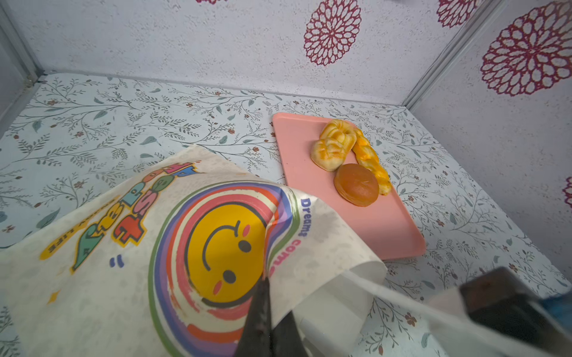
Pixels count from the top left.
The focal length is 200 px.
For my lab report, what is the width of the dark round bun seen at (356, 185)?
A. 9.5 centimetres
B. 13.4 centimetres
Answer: A.
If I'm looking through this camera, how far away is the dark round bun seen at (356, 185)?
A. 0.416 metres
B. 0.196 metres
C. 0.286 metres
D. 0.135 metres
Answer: A.
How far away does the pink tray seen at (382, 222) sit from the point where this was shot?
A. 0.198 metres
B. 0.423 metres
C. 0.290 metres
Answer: B.
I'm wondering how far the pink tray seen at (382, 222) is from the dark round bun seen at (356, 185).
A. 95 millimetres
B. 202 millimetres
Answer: A.
